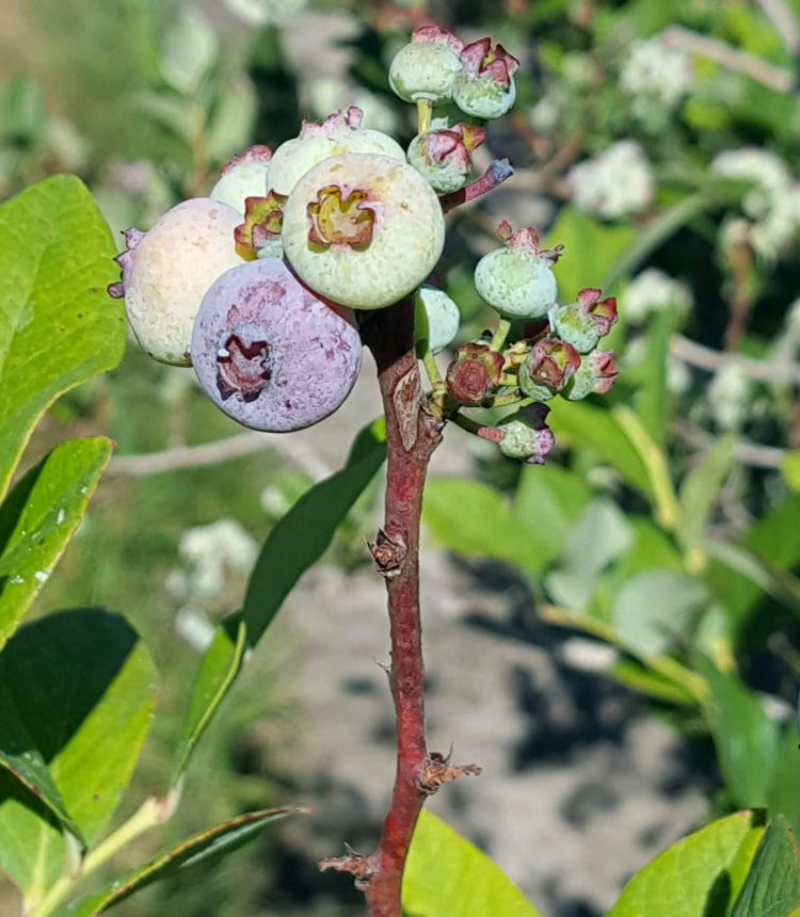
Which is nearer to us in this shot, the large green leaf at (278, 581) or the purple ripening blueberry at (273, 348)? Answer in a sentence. I'd say the purple ripening blueberry.
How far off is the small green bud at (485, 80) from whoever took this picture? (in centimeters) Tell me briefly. Roughly 17 cm.
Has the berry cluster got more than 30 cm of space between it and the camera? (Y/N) N
